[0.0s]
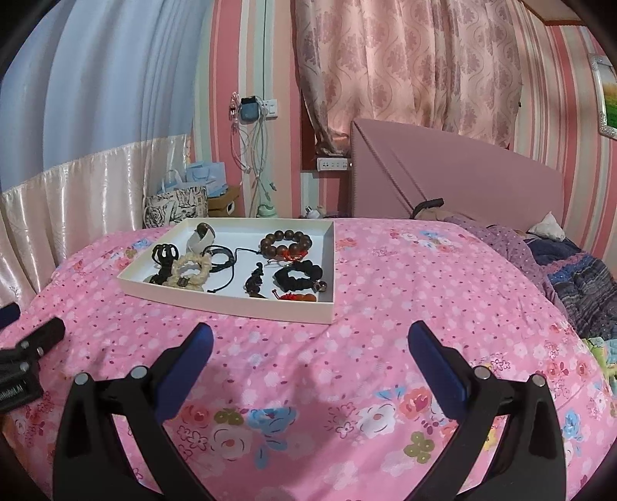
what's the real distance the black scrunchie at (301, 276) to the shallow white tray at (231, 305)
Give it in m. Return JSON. {"result_m": 0.121}
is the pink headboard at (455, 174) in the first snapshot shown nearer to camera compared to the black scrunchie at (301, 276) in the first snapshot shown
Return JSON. {"result": false}
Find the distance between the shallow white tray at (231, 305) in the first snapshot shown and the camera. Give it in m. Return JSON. {"result_m": 0.268}
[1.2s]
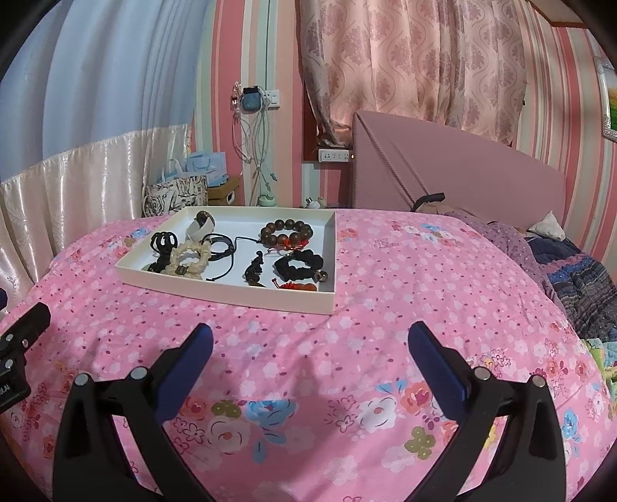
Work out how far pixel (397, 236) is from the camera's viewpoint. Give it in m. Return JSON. {"result_m": 0.417}
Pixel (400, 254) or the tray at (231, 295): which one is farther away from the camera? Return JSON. {"result": "pixel (400, 254)"}
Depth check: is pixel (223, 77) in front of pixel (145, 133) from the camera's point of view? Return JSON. {"result": false}
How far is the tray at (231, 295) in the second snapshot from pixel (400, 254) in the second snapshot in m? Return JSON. {"result_m": 0.263}
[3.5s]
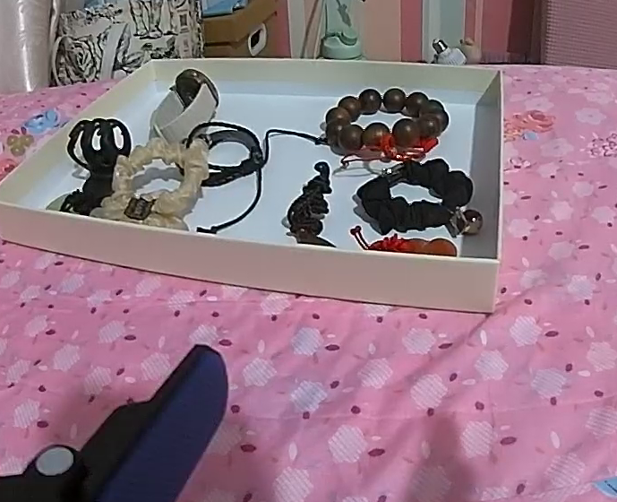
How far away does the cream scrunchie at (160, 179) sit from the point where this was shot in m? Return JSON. {"result_m": 0.390}
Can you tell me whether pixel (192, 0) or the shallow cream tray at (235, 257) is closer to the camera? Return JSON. {"result": "shallow cream tray at (235, 257)"}
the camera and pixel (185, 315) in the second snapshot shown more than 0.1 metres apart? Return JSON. {"result": true}
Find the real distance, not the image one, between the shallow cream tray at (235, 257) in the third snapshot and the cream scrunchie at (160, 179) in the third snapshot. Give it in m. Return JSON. {"result_m": 0.142}
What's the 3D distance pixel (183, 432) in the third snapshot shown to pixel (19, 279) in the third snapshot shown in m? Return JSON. {"result_m": 0.280}
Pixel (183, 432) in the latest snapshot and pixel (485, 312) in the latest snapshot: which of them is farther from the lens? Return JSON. {"result": "pixel (485, 312) in the latest snapshot"}
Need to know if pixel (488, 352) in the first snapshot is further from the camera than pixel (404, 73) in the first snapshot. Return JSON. {"result": false}
